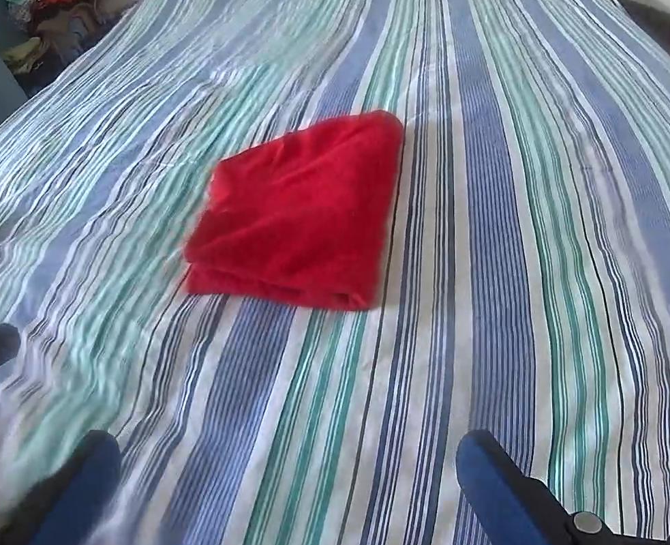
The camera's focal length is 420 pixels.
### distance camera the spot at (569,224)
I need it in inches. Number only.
14.9

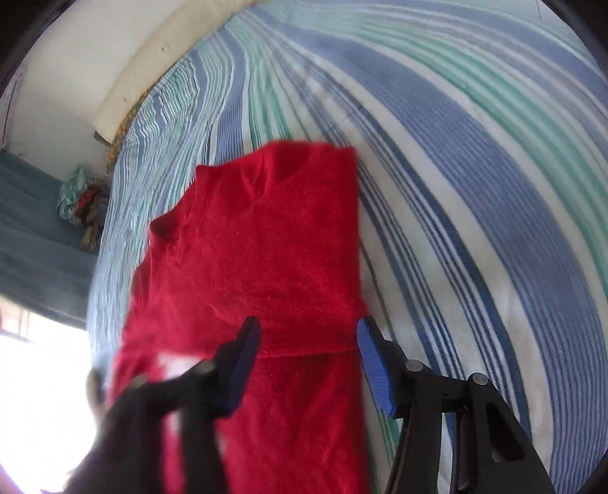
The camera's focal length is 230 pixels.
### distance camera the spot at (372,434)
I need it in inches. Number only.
3.6

